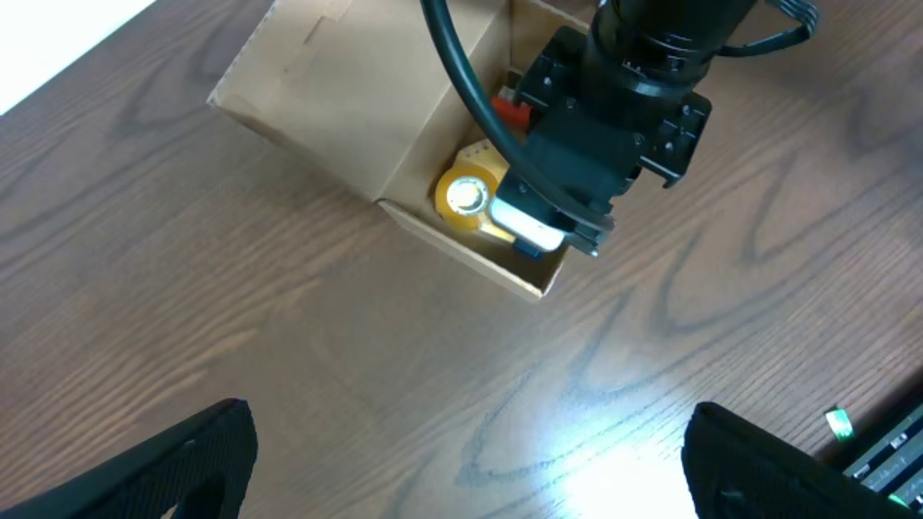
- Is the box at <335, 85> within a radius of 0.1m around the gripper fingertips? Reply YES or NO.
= NO.
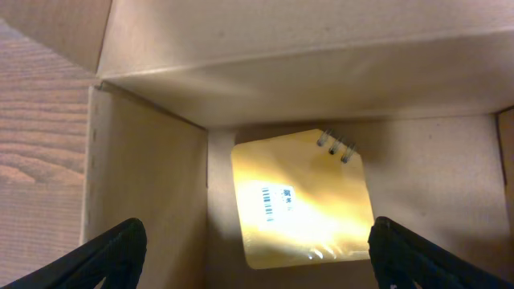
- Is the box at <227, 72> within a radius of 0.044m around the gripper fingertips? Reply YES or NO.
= NO.
